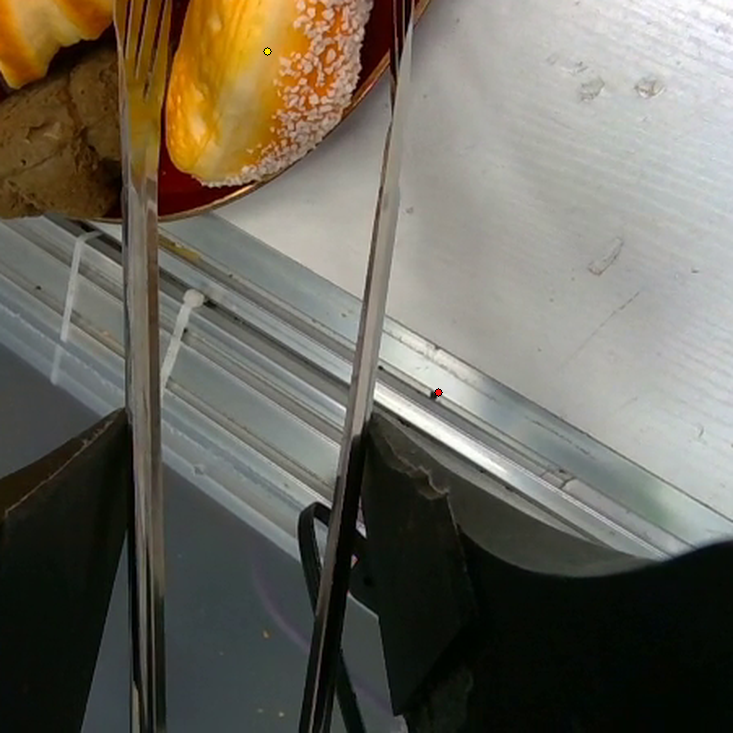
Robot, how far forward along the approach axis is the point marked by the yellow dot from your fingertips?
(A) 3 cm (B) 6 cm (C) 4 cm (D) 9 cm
(D)
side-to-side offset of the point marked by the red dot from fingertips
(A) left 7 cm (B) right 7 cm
(B)
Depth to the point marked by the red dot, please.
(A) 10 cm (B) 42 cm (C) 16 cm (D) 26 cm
(D)
